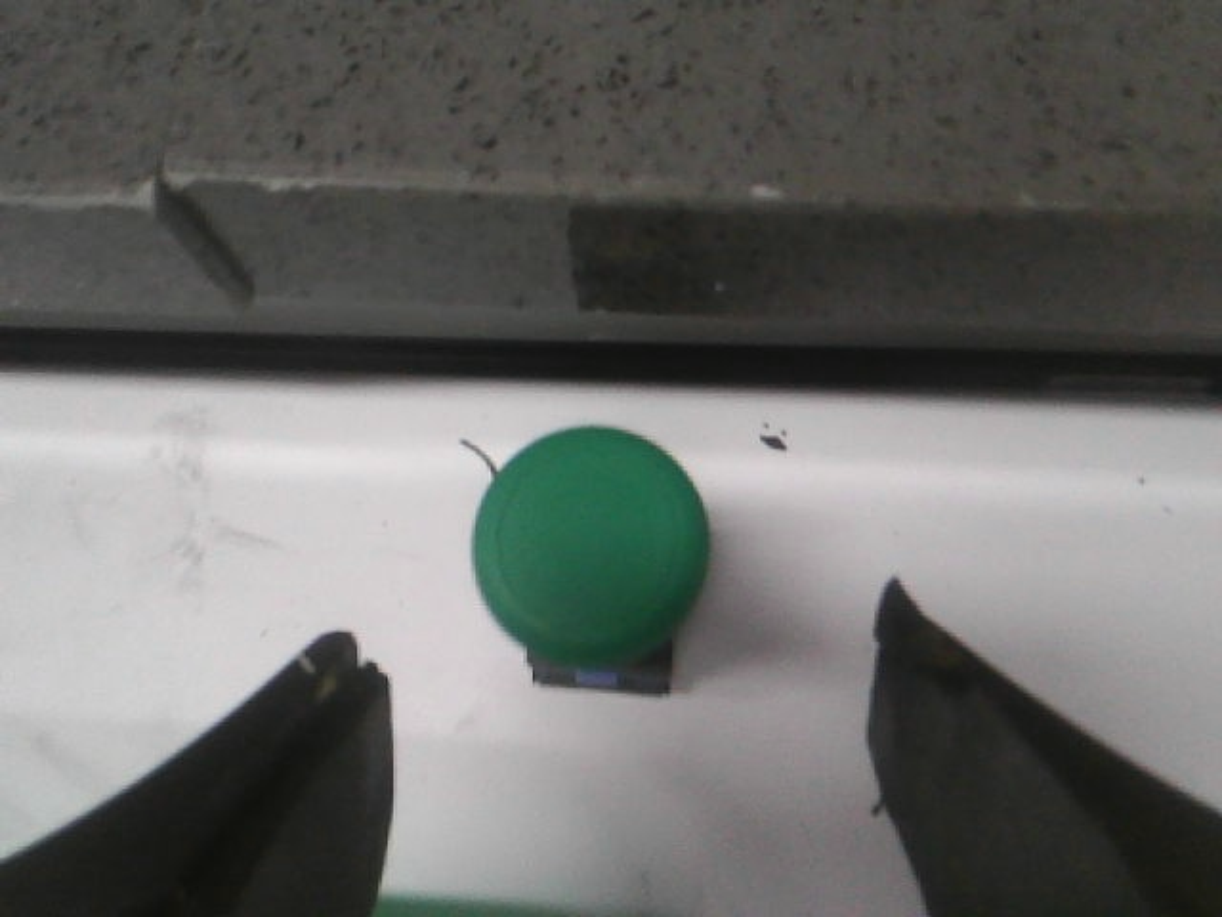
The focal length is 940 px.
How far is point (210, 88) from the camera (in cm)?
16.2
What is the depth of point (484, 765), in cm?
20.6
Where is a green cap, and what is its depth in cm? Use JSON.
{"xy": [592, 526], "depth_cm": 15.1}
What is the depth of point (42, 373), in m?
0.248
